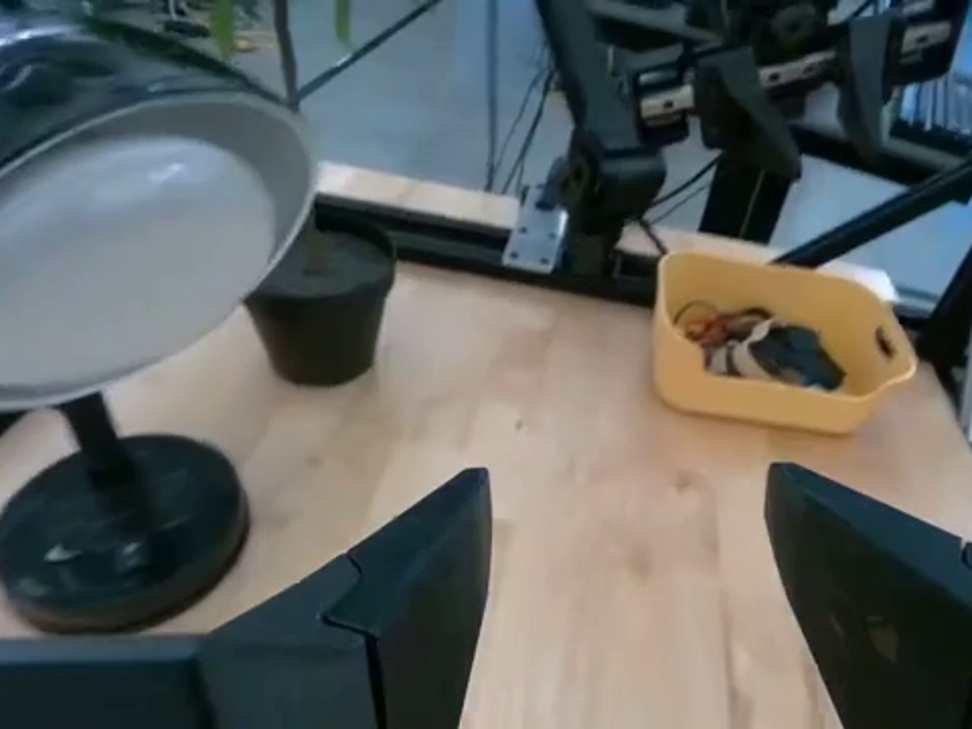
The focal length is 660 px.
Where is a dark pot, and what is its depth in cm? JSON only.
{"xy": [318, 300], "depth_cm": 43.9}
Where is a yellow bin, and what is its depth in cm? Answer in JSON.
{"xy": [813, 300], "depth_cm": 60.7}
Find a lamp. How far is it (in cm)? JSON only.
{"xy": [116, 163], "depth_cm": 16.4}
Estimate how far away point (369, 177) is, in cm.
77.7
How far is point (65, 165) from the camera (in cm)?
15.8
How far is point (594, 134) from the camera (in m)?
0.562
